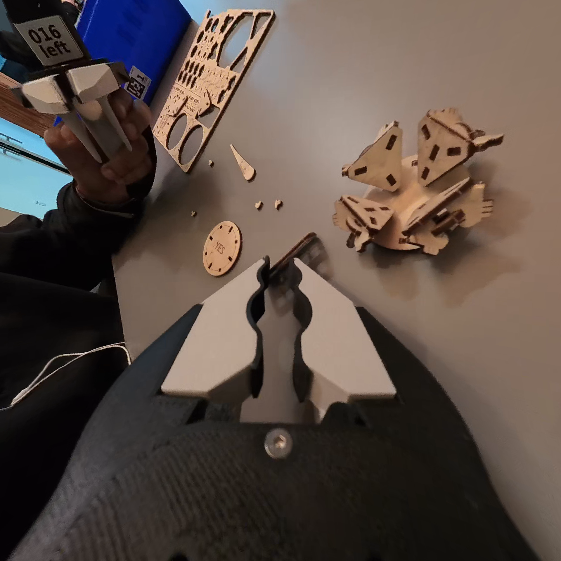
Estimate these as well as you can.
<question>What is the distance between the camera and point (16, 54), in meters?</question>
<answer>roughly 1.011 meters</answer>
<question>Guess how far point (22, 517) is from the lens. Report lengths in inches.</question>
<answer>roughly 7.3 inches</answer>
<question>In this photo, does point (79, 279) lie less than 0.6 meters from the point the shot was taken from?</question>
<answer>yes</answer>
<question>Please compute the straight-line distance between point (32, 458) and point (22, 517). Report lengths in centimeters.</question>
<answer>roughly 3.9 centimeters</answer>
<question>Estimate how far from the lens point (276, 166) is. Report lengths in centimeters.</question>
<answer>roughly 20.0 centimeters</answer>
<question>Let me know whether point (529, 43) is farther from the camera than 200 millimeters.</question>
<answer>no</answer>
